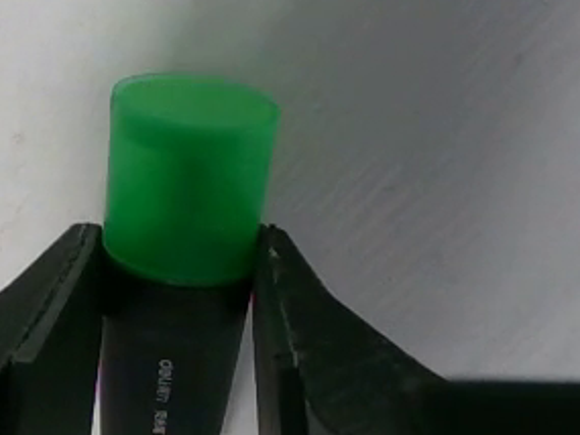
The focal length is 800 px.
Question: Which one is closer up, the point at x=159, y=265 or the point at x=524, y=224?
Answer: the point at x=159, y=265

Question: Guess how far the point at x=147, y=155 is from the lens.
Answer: 4.9 in

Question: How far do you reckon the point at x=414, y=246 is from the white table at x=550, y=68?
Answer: 1.8 in

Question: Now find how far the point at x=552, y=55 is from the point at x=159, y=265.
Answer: 3.1 in

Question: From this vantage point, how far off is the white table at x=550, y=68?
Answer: 5.7 in

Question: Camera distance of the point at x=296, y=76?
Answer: 5.7 in

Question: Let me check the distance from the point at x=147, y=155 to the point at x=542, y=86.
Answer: 2.9 in

